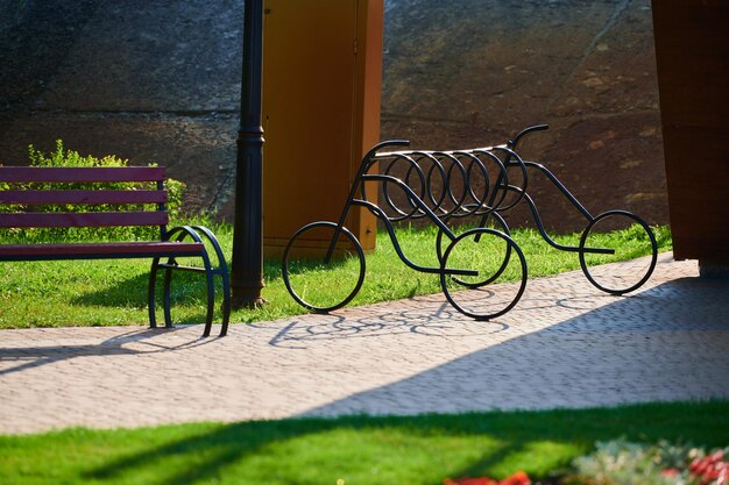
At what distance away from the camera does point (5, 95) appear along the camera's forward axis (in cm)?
4065

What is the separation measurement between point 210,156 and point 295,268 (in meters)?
13.8

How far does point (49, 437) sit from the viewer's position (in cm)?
973

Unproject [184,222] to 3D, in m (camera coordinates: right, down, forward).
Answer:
(-2.45, -0.27, 29.95)

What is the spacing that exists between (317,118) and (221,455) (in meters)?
14.9

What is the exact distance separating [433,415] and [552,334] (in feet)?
16.8

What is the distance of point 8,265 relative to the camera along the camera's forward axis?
22668mm

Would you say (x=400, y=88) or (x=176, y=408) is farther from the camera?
(x=400, y=88)

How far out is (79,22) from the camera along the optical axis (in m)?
44.9

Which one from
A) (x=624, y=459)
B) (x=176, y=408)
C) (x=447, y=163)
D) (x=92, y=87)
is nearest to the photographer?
(x=624, y=459)

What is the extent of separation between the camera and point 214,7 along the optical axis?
44862mm

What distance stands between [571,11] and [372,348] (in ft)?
89.2

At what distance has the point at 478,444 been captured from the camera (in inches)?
373

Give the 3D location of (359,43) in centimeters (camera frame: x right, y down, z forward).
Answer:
(-6, -214, 2355)

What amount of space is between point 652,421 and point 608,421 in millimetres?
209

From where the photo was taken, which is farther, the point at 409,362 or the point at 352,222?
the point at 352,222

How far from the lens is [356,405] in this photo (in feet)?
36.6

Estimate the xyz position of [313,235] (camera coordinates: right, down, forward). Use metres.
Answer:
(-0.54, -0.07, 23.45)

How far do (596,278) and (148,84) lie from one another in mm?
21130

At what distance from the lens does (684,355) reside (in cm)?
1408

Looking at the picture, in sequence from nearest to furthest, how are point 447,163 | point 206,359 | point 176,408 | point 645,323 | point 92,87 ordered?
point 176,408 → point 206,359 → point 645,323 → point 447,163 → point 92,87

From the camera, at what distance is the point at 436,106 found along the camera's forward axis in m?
36.6
